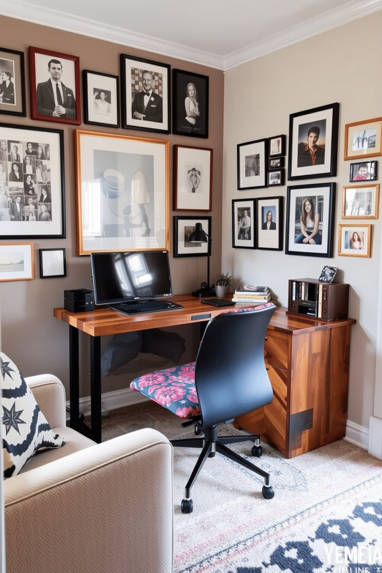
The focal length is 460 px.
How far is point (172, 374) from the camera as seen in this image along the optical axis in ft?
8.43

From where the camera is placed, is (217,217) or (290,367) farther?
(217,217)

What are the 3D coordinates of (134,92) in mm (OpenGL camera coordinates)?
(-382, 1324, -3146)

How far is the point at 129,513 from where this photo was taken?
4.31 feet

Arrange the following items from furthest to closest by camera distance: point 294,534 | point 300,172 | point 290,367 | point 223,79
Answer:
point 223,79, point 300,172, point 290,367, point 294,534

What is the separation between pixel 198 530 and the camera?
6.54 feet

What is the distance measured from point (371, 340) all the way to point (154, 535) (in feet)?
5.90

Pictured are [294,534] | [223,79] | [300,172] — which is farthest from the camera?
[223,79]

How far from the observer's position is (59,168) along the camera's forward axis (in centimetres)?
290

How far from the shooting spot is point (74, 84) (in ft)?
9.52

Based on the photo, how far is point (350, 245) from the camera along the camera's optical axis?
8.98ft

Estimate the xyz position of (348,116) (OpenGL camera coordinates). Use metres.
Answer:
(0.93, 1.00, -2.72)

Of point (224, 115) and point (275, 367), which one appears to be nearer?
point (275, 367)

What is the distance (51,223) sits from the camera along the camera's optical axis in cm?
291

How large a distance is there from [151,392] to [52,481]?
1.15 m

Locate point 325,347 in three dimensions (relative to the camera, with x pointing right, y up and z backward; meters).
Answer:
(0.78, -0.35, -2.67)

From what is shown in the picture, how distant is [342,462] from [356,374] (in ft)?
1.72

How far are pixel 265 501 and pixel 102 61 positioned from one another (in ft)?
9.10

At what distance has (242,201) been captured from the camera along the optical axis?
3484 millimetres

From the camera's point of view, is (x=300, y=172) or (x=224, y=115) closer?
(x=300, y=172)

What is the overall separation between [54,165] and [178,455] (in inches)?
75.1

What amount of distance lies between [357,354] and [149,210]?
170 centimetres

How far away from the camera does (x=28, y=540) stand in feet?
3.68
